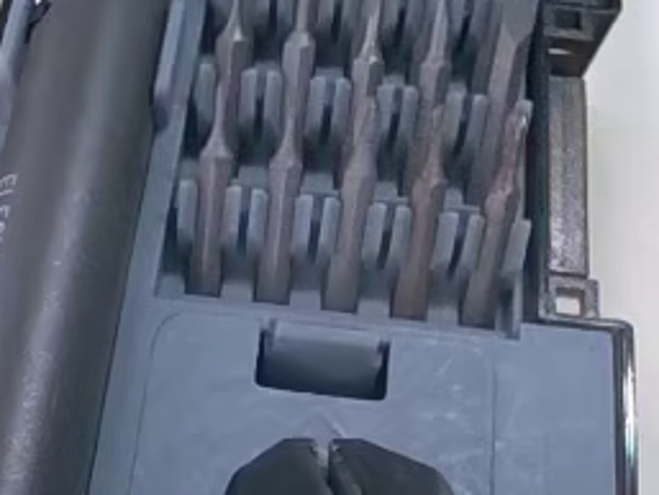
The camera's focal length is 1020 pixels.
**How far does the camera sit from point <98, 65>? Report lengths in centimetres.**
~11.8 cm

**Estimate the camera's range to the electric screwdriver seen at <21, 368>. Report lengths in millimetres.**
~96 mm

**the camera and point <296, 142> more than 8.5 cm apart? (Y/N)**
Y

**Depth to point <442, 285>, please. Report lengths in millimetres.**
~118 mm

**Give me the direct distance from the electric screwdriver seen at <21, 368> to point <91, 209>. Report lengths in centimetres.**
~2.1 cm

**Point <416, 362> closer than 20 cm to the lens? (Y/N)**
Y

